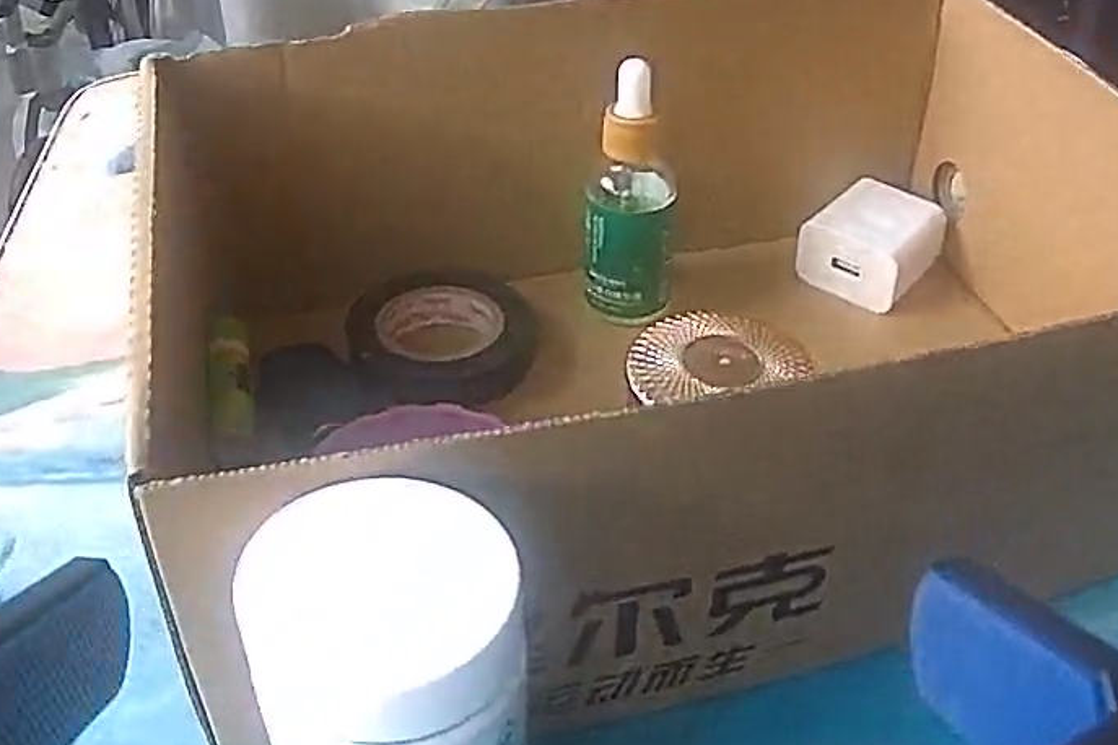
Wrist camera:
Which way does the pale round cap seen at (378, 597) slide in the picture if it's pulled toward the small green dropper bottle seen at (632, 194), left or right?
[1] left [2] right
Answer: 2
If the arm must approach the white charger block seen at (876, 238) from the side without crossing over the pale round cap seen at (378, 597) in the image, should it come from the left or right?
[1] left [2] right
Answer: 2
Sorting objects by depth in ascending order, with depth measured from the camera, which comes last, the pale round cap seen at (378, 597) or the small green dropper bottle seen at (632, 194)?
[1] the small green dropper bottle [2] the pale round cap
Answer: 1
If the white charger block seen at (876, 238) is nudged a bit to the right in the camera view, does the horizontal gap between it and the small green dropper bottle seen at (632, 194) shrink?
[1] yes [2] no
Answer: 2
